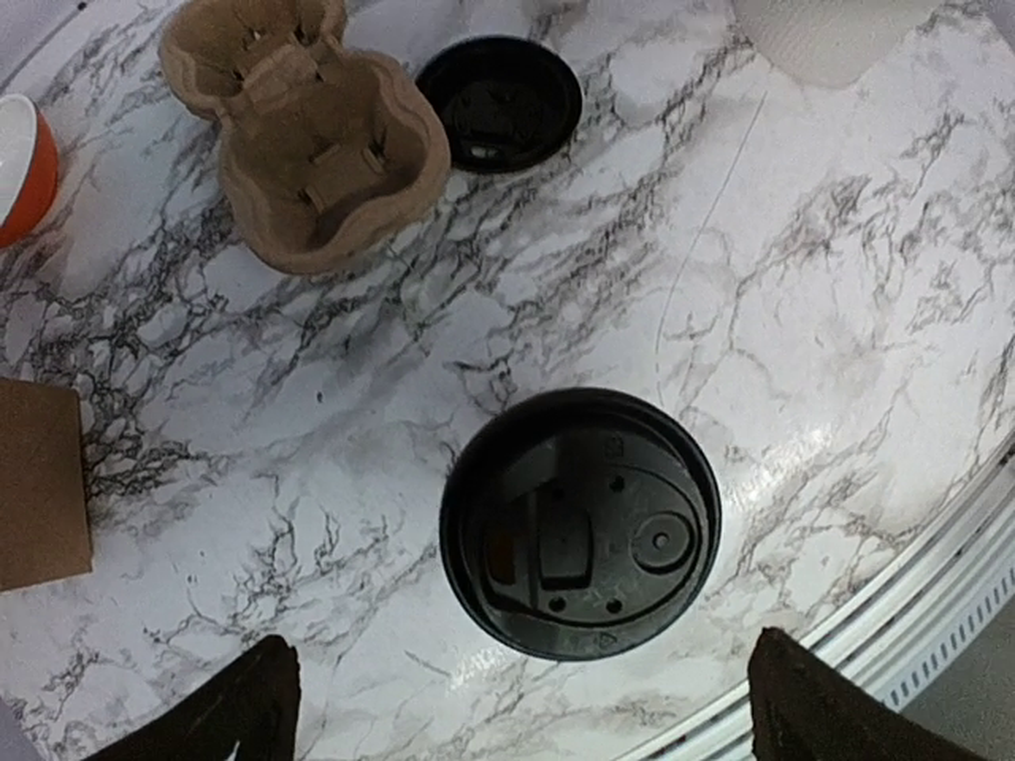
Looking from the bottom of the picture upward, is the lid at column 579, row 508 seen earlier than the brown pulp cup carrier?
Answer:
yes
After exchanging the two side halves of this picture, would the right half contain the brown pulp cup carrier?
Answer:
yes
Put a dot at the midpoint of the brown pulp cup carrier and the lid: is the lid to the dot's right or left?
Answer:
right
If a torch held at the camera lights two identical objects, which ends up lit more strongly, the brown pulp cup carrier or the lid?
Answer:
the lid
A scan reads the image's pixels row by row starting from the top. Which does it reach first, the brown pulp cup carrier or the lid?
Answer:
the brown pulp cup carrier
